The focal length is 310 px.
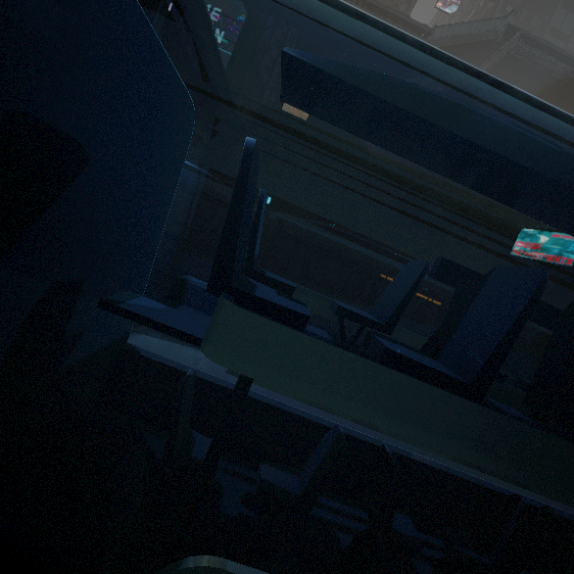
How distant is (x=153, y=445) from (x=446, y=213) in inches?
1098

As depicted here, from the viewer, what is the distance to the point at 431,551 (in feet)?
11.6

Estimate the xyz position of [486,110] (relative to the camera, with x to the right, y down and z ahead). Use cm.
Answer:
(2282, -2026, 3527)

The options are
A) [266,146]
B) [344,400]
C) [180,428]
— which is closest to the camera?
[344,400]

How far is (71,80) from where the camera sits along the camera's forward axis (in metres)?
1.48

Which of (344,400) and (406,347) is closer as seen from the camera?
(344,400)

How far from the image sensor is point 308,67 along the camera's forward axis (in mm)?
1864

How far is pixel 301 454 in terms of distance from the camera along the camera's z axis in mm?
3760

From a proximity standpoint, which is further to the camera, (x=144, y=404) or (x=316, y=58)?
(x=144, y=404)

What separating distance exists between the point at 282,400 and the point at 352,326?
5.37 metres

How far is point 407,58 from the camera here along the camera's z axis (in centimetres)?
2615

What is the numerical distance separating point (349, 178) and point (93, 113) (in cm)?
2492

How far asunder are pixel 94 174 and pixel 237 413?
5.66 feet

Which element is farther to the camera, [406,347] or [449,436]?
[406,347]

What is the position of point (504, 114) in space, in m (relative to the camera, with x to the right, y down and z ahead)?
(24.17, -19.19, 34.15)

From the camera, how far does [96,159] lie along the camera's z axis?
1877mm

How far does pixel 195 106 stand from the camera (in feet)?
63.1

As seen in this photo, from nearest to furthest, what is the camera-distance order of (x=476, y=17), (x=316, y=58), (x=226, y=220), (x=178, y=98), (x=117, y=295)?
(x=226, y=220) → (x=117, y=295) → (x=316, y=58) → (x=178, y=98) → (x=476, y=17)

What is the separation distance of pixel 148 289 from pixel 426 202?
24.3 m

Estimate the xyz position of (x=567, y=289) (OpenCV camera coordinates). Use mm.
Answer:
(23706, 190, 26248)

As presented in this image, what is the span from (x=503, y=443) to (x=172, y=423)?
8.07ft

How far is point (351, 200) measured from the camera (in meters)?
24.9

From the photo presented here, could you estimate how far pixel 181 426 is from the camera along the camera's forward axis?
9.57ft
